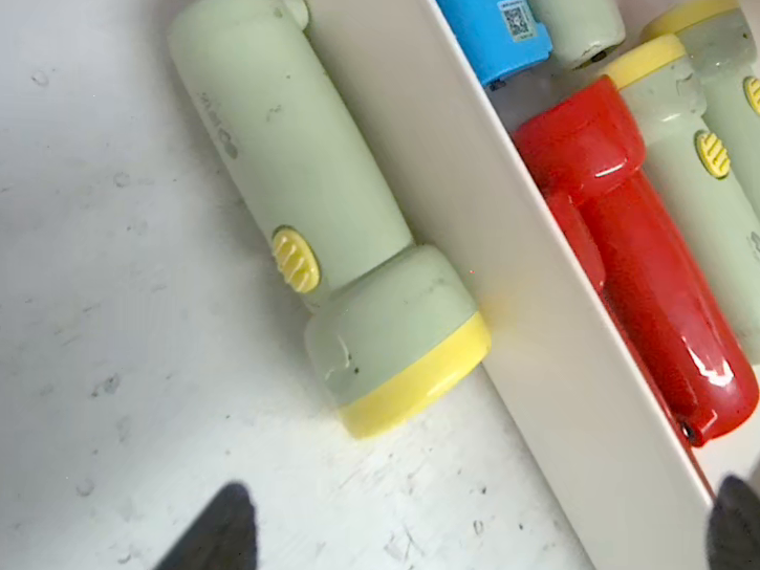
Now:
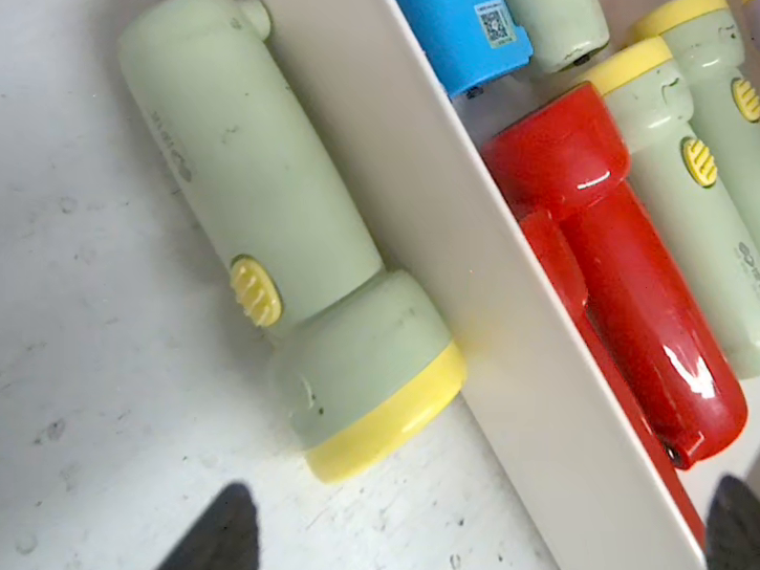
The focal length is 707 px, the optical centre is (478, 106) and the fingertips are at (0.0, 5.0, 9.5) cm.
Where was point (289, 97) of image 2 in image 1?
[327, 83]
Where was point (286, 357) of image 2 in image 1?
[323, 322]
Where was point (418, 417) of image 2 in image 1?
[446, 379]
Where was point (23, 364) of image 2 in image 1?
[82, 323]
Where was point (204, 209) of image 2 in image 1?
[248, 184]
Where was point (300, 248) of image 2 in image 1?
[336, 221]
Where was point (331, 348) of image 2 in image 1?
[365, 313]
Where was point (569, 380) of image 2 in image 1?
[590, 351]
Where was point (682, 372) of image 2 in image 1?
[695, 355]
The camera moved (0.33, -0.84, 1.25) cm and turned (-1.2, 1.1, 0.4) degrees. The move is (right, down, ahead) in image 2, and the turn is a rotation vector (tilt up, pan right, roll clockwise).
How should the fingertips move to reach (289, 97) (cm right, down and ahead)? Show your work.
In image 1: (327, 83)
Lens distortion: small
With the camera's turn undone = (327, 83) rotated by (1.2, -1.1, -0.4) degrees = (312, 69)
Shift in y = 69 - 97 = -28 px
Pixels from centre = 69 - 106 = -37 px
Depth = (focal length × move down - pixels from centre × move ahead) / shift = (707 × (-0.84) - (-37) × 1.25) / (-28) = (-593.88 - (-46.25)) / (-28) = -547.63 / (-28) = 19.6 cm
Right of the camera = (x - centre x) × depth / focal length = (289 - 478) × 19.6 / 707 = -5.2 cm
Down from the camera = (y - centre y) × depth / focal length = (97 - 106) × 19.6 / 707 = -0.2 cm
From the fingertips = (right, down, depth) - fingertips = (-5.2, -0.2, 19.6) - (0.0, 5.0, 9.5) = (-5.2, -5.2, 10.1) cm
Between the fingers? no
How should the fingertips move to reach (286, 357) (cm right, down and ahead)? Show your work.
In image 1: (323, 322)
Lens distortion: small
With the camera's turn undone = (323, 322) rotated by (1.2, -1.1, -0.4) degrees = (311, 308)
Shift in y = 308 - 357 = -49 px
Pixels from centre = 308 - 106 = 202 px
Depth = (focal length × move down - pixels from centre × move ahead) / shift = (707 × (-0.84) - 202 × 1.25) / (-49) = (-593.88 - 252.5) / (-49) = -846.38 / (-49) = 17.3 cm
Right of the camera ≈ -4.7 cm
Down from the camera ≈ 5.8 cm
From the fingertips = (right, down, depth) - fingertips = (-4.7, 5.8, 17.3) - (0.0, 5.0, 9.5) = (-4.7, 0.8, 7.8) cm
Between the fingers? no
